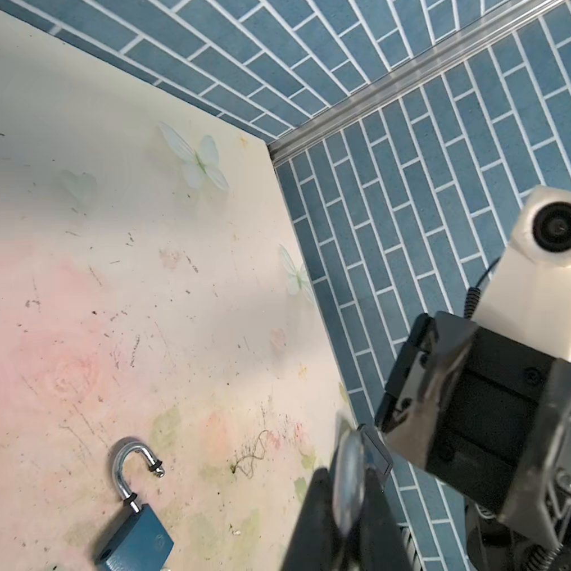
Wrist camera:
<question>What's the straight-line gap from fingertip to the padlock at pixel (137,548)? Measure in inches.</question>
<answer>10.5</answer>
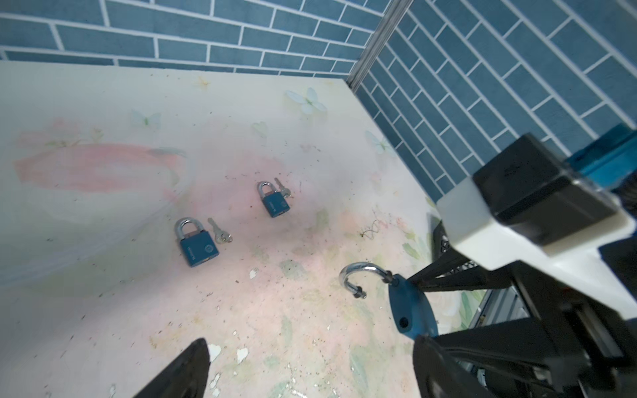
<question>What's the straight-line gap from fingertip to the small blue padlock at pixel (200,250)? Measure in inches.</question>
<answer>9.8</answer>
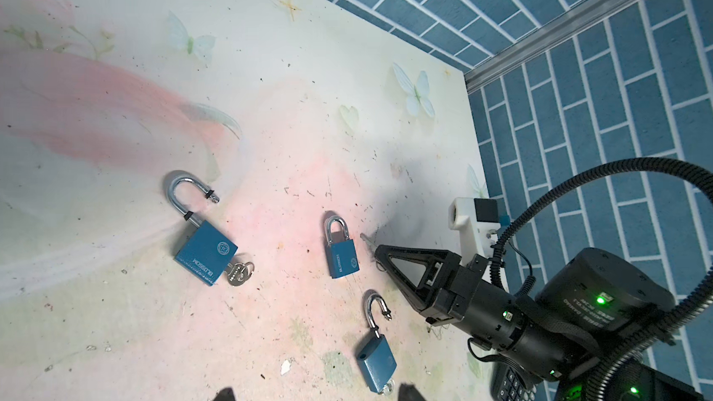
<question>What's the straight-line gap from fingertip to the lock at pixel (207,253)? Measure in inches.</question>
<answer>6.2</answer>
